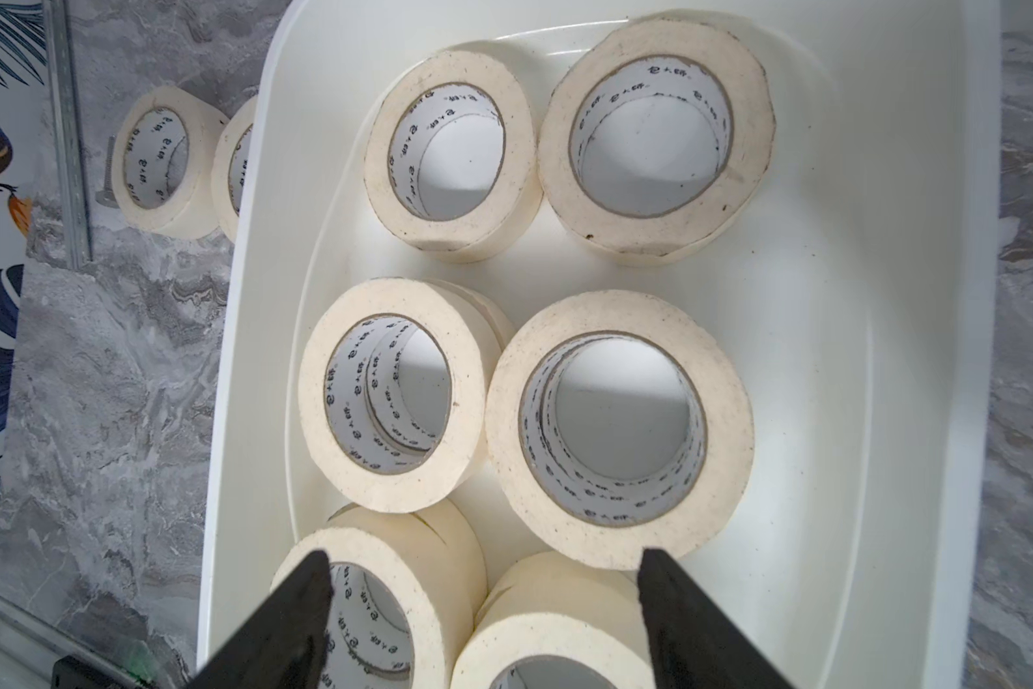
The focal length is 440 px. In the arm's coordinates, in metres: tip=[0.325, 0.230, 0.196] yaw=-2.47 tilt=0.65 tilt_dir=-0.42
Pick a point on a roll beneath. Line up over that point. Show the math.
Roll beneath: at (598, 517)
Going straight down, the gripper lands at: (589, 448)
Offset right in the picture ≈ 0.011 m
Offset up in the picture ≈ -0.018 m
Picture right, in the arm's axes = (cos(yaw), sin(yaw)) = (cos(-2.47), sin(-2.47)) = (-0.783, -0.622)
Picture up, in the arm's axes = (-sin(yaw), cos(yaw)) = (0.622, -0.783)
Move = offset right · picture right + offset up · picture up = 0.011 · (-0.783, -0.622) + (-0.018) · (0.622, -0.783) = (-0.020, 0.007) m
New position = tip + move = (0.325, 0.230) + (-0.020, 0.007) = (0.305, 0.237) m
Length of the move = √((-0.020)² + 0.007²) = 0.021 m
Lined up before the move (within 0.02 m)? 0.021 ≥ 0.02, so no
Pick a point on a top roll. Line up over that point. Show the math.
Top roll: at (459, 85)
Going straight down, the gripper lands at: (589, 448)
Offset right in the picture ≈ -0.072 m
Offset up in the picture ≈ 0.210 m
Picture right, in the arm's axes = (cos(yaw), sin(yaw)) = (cos(-2.47), sin(-2.47)) = (-0.783, -0.622)
Picture up, in the arm's axes = (-sin(yaw), cos(yaw)) = (0.622, -0.783)
Move = offset right · picture right + offset up · picture up = -0.072 · (-0.783, -0.622) + 0.210 · (0.622, -0.783) = (0.187, -0.120) m
New position = tip + move = (0.325, 0.230) + (0.187, -0.120) = (0.512, 0.110) m
Length of the move = √(0.187² + (-0.120)²) = 0.222 m
Lined up before the move (within 0.02 m)? 0.222 ≥ 0.02, so no
